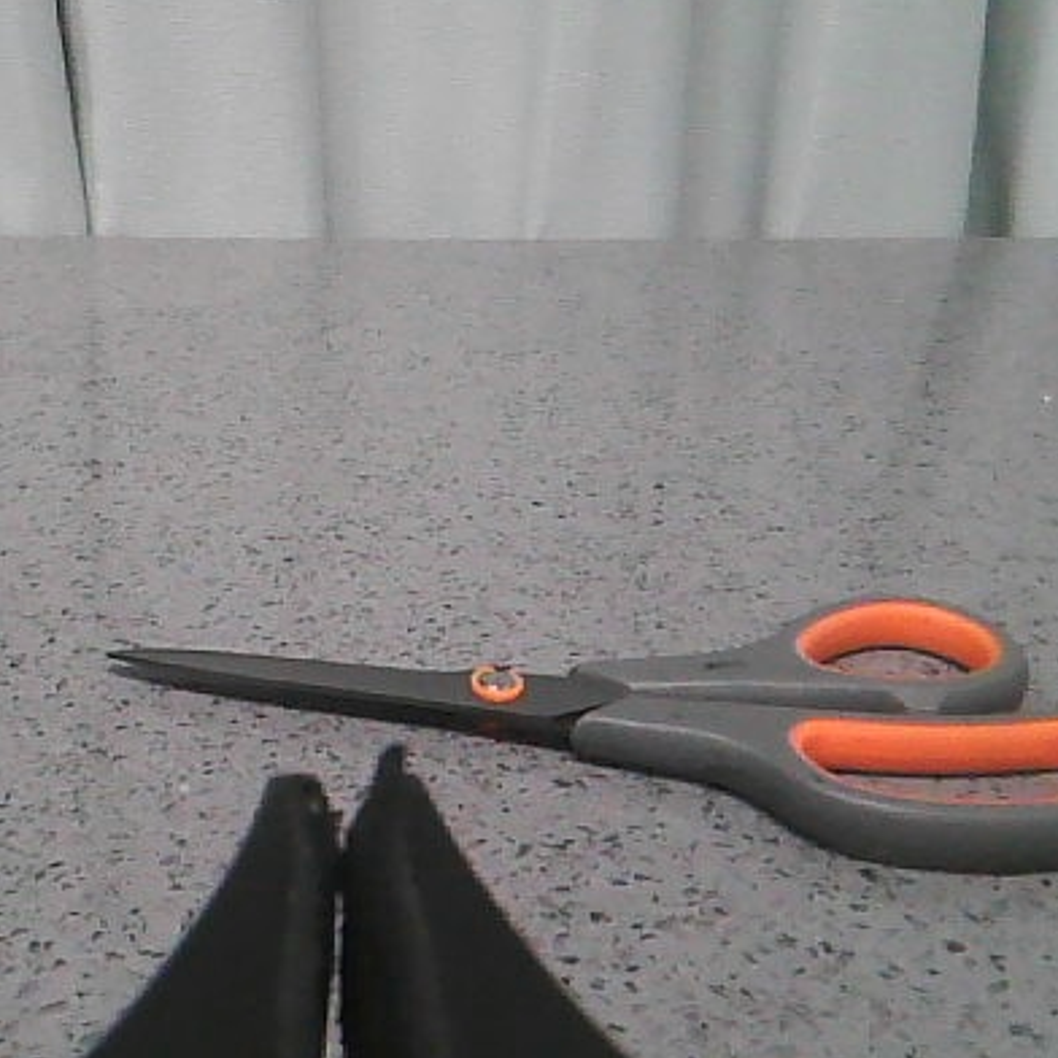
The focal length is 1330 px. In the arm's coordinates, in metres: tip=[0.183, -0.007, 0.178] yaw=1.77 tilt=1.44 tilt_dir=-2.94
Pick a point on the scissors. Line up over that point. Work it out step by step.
Scissors: pixel (751, 721)
Going straight down, the gripper lands: below the image
Error right in the image ~ 0.079 m
Error up in the image ~ 0.113 m
Image right, in the arm's axes = (cos(yaw), sin(yaw)) = (cos(1.77), sin(1.77)) = (-0.198, 0.980)
Image up, in the arm's axes = (-sin(yaw), cos(yaw)) = (-0.980, -0.198)
Move = error right * image right + error up * image up = 0.079 * (-0.198, 0.980) + 0.113 * (-0.980, -0.198) = (-0.126, 0.055) m
Target = tip + move = (0.183, -0.007) + (-0.126, 0.055) = (0.057, 0.048) m
Distance to move = sqrt((-0.126)**2 + 0.055**2) = 0.137 m
Lined up before moving (within 0.02 m)? 0.137 >= 0.02, so no
